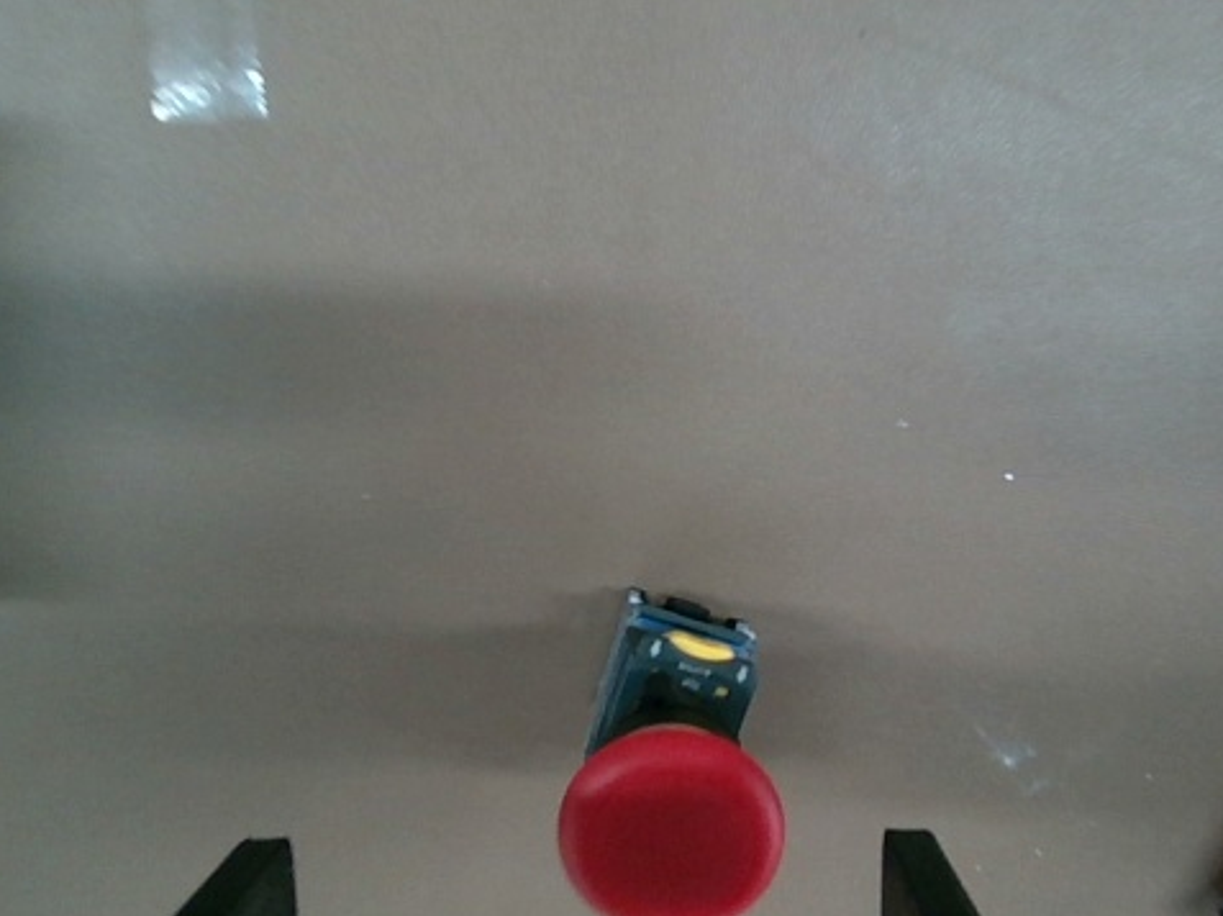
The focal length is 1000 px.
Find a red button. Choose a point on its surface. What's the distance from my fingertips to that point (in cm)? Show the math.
Where the fingertips would meet: pixel (594, 856), depth ≈ 16.4 cm
Red button: pixel (675, 817), depth ≈ 16.8 cm
Forward = object depth - fingertip depth = 16.8 - 16.4 = 0.4 cm
Right of the fingertips ≈ 1.4 cm
Down from the fingertips ≈ -0.5 cm
Distance = √(forward² + right² + down²) = √(0.4² + 1.4² + (-0.5)²) = 1.5 cm
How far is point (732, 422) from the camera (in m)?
0.225
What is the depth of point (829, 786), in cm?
24.7
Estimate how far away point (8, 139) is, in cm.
21.2
